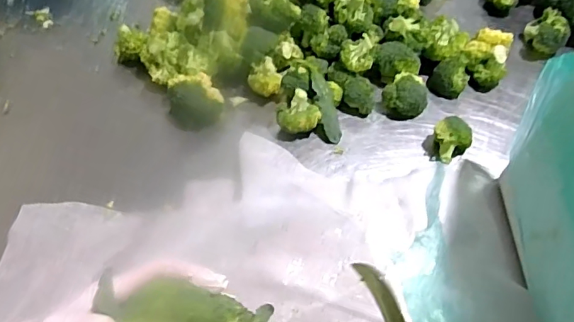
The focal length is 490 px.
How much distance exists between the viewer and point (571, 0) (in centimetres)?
70.8

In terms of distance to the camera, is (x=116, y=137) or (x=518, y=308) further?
(x=116, y=137)

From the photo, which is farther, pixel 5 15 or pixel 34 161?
pixel 5 15

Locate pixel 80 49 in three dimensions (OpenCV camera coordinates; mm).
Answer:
(-300, -162, 709)

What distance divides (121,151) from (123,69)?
13.5 cm

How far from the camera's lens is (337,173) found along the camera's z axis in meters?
0.614

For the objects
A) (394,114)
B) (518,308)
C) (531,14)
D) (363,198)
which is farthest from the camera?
(531,14)

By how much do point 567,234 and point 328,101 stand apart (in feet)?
1.033

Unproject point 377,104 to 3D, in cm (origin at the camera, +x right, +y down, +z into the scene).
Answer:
(12.8, -8.0, 69.1)

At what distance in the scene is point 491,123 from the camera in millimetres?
661

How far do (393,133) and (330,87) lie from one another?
0.104 metres

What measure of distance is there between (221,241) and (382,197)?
20.3cm

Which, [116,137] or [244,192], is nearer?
[244,192]

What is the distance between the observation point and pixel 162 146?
0.637 metres

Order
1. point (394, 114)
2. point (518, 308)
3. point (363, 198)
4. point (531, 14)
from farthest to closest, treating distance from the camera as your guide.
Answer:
point (531, 14) > point (394, 114) > point (363, 198) > point (518, 308)

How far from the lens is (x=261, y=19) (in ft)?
2.147

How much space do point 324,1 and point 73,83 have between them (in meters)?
0.367

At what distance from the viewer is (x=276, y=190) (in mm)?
564

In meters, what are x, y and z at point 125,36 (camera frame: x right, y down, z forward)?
(-0.220, -0.170, 0.666)

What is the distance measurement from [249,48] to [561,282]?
0.444 meters

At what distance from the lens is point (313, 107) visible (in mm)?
625

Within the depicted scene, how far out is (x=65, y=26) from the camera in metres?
0.729

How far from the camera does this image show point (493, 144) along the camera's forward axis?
0.646 meters
